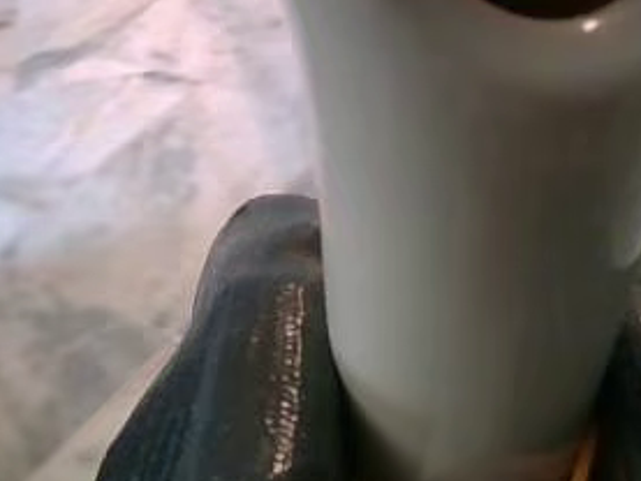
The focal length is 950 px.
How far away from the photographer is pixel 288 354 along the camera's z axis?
0.214 feet

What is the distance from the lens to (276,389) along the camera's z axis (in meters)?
0.06

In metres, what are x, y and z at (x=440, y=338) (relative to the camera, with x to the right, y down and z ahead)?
(0.008, 0.006, 0.060)

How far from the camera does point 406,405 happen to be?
65 millimetres

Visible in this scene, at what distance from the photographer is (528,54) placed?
6.3 cm

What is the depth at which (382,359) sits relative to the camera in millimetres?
63

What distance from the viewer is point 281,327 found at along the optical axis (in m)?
0.07

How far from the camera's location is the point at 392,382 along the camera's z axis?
6.4 cm

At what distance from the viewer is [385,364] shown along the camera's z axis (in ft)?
0.21

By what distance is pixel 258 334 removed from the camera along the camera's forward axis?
0.219 ft
